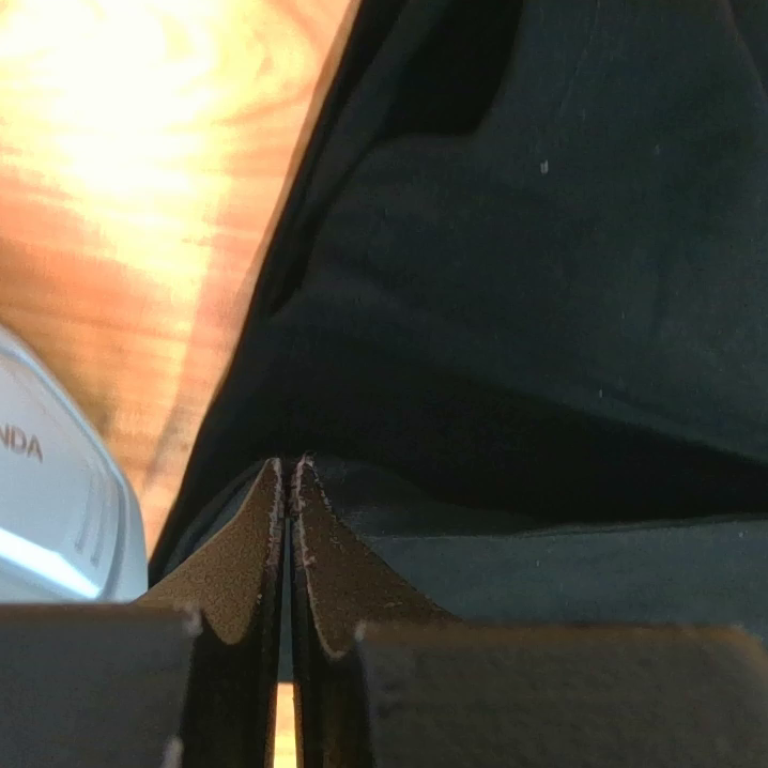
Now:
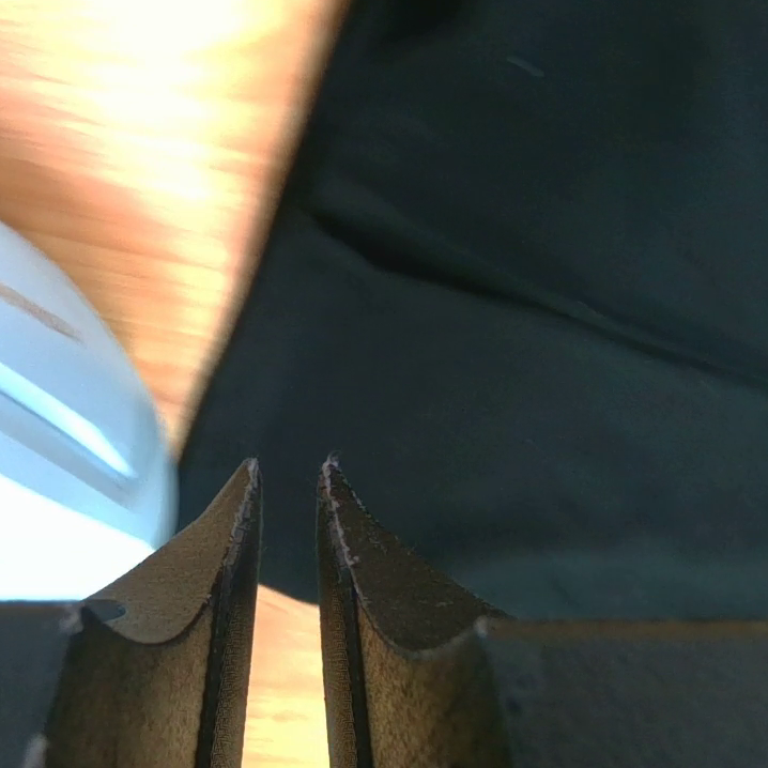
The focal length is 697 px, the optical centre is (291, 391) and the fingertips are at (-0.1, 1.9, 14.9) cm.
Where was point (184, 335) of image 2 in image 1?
[165, 407]
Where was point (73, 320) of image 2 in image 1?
[31, 425]
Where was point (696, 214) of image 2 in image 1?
[722, 302]
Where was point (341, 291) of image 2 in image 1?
[331, 371]
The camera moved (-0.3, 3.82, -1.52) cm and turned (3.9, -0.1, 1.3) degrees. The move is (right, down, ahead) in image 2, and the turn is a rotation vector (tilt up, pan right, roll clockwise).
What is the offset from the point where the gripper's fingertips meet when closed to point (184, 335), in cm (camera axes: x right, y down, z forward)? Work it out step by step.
Match in image 1: (165, 407)
Lens distortion: small
Corrected for the turn = (165, 407) rotated by (-3.9, 0.1, -1.3) degrees = (167, 457)
Parallax in y = 457 − 335 = 122 px
Pixels from centre = 457 − 391 = 66 px
Depth = (focal length × move down − pixels from centre × move ahead) ÷ parallax = (697 × 3.82 − 66 × (-1.52)) ÷ 122 = (2662.54 − (-100.32)) ÷ 122 = 2762.86 ÷ 122 = 22.6 cm
Right of the camera = (x − centre x) × depth ÷ focal length = (184 − 291) × 22.6 ÷ 697 = -3.5 cm
Down from the camera = (y − centre y) × depth ÷ focal length = (335 − 391) × 22.6 ÷ 697 = -1.8 cm
From the fingertips = (right, down, depth) − fingertips = (-3.5, -1.8, 22.6) − (-0.1, 1.9, 14.9) = (-3.4, -3.7, 7.7) cm
Is that point where the fingertips would close? no
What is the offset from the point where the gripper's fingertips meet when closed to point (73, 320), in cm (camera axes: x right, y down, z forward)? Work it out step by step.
Match in image 1: (31, 425)
Lens distortion: small
Corrected for the turn = (31, 425) rotated by (-3.9, 0.1, -1.3) degrees = (32, 479)
Parallax in y = 479 − 320 = 159 px
Pixels from centre = 479 − 391 = 88 px
Depth = (focal length × move down − pixels from centre × move ahead) ÷ parallax = (697 × 3.82 − 88 × (-1.52)) ÷ 159 = (2662.54 − (-133.76)) ÷ 159 = 2796.3 ÷ 159 = 17.6 cm
Right of the camera = (x − centre x) × depth ÷ focal length = (73 − 291) × 17.6 ÷ 697 = -5.5 cm
Down from the camera = (y − centre y) × depth ÷ focal length = (320 − 391) × 17.6 ÷ 697 = -1.8 cm
From the fingertips = (right, down, depth) − fingertips = (-5.5, -1.8, 17.6) − (-0.1, 1.9, 14.9) = (-5.4, -3.7, 2.7) cm
Is that point where the fingertips would close? no
